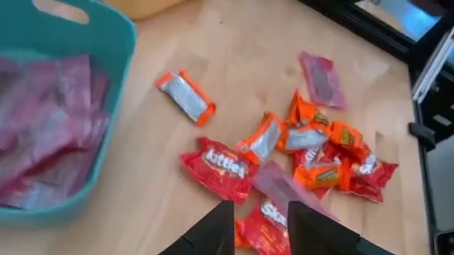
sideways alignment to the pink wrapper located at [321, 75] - right: 124 millimeters
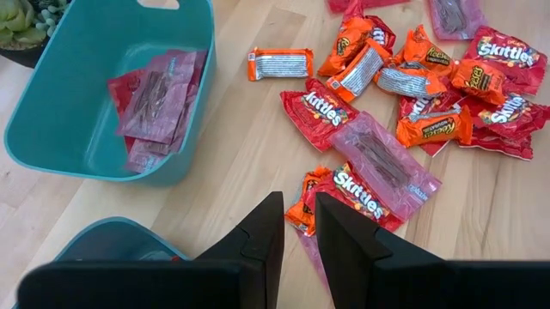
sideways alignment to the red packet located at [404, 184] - right: 118 millimeters
